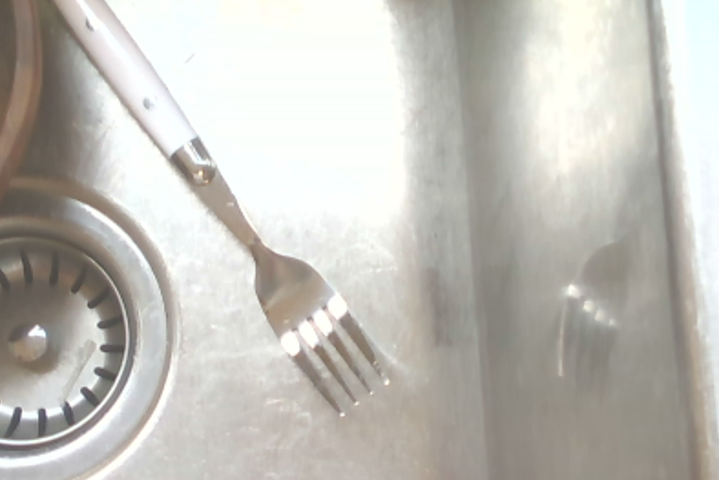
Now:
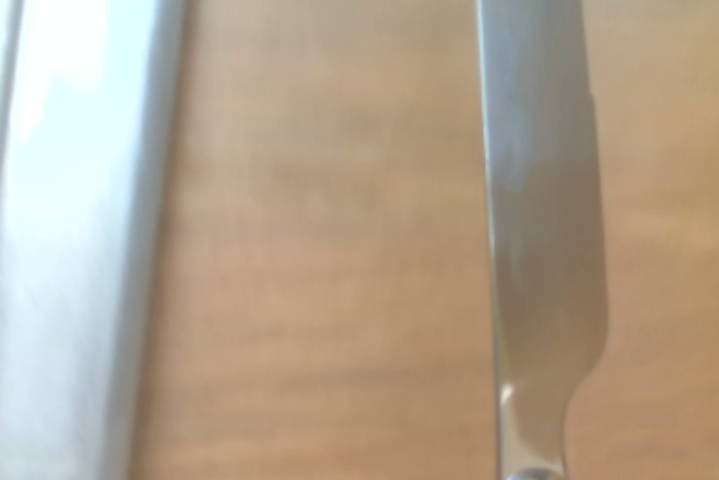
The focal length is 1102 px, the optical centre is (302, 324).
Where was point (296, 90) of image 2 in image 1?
out of view
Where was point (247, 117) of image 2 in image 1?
out of view
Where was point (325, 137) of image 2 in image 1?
out of view
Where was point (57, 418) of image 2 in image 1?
out of view
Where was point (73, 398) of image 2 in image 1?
out of view
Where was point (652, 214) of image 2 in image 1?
out of view
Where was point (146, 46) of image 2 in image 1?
out of view
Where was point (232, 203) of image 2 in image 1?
out of view
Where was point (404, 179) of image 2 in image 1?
out of view
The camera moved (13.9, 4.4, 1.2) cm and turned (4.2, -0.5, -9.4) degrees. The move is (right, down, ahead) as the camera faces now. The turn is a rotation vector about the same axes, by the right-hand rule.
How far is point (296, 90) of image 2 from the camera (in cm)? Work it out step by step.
Same point in image 1: out of view, so can't triangulate
Estimated depth ~ 19.5 cm
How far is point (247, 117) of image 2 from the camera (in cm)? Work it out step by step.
Same point in image 1: out of view, so can't triangulate
Estimated depth ~ 19.5 cm
